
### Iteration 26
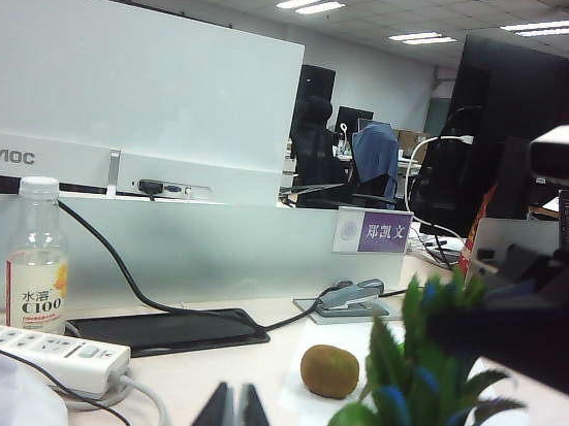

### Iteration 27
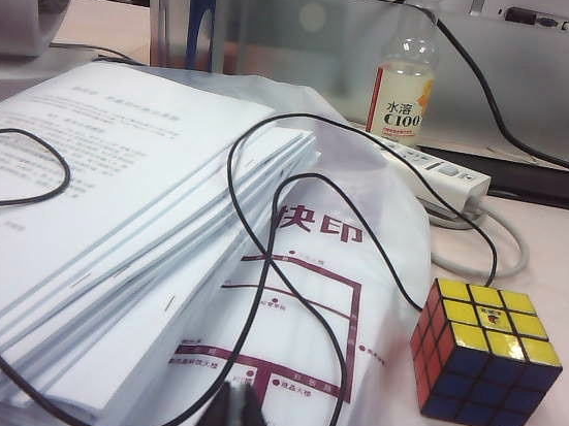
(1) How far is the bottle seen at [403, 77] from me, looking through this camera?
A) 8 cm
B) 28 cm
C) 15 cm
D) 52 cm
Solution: D
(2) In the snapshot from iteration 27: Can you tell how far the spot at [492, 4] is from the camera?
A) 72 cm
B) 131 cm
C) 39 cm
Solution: A
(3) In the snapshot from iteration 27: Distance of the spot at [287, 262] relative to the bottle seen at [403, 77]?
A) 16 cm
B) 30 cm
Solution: B
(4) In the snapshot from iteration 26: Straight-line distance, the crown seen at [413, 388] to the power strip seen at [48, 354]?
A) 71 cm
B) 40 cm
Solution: B
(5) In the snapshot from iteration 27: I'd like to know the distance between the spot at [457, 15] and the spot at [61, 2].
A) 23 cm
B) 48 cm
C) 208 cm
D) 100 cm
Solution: B
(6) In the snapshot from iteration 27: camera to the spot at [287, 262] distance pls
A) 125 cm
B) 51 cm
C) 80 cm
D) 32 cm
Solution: D
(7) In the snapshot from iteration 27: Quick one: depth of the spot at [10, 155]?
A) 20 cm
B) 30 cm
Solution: B
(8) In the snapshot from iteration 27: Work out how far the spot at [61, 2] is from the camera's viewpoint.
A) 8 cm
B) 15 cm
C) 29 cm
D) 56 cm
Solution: D
